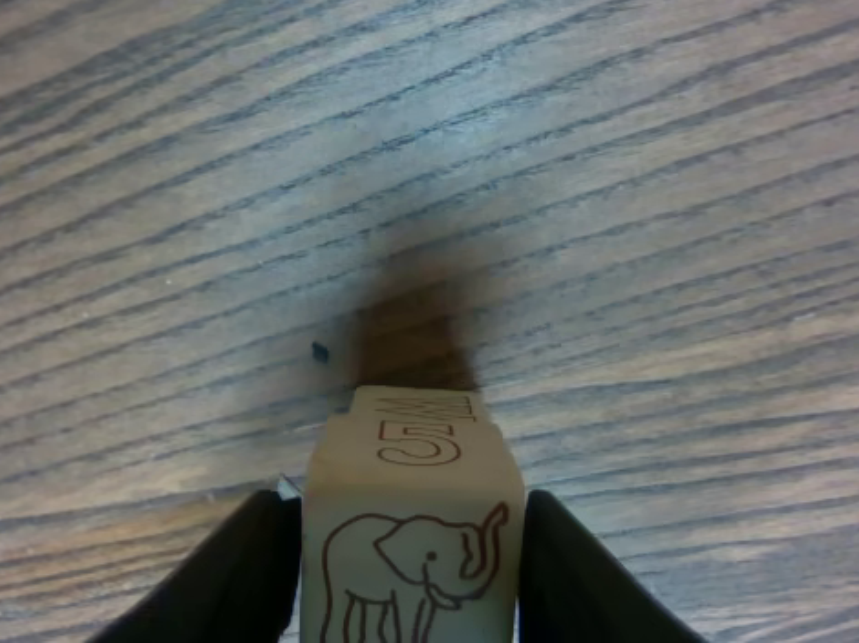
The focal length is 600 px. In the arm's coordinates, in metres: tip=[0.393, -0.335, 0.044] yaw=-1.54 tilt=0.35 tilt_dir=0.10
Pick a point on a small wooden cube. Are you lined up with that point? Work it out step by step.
Small wooden cube: pixel (415, 484)
Spot straight below the gripper: (381, 525)
Error right in the image ≈ 0.005 m
Error up in the image ≈ 0.012 m
Image right, in the arm's axes = (cos(yaw), sin(yaw)) = (cos(-1.54), sin(-1.54)) = (0.031, -1.000)
Image up, in the arm's axes = (-sin(yaw), cos(yaw)) = (1.000, 0.031)
Move = error right × image right + error up × image up = 0.005 × (0.031, -1.000) + 0.012 × (1.000, 0.031) = (0.012, -0.005) m
New position = tip + move = (0.393, -0.335) + (0.012, -0.005) = (0.405, -0.340) m
Length of the move = √(0.012² + (-0.005)²) = 0.013 m
Lined up (within 0.02 m)? 0.013 < 0.02, so yes
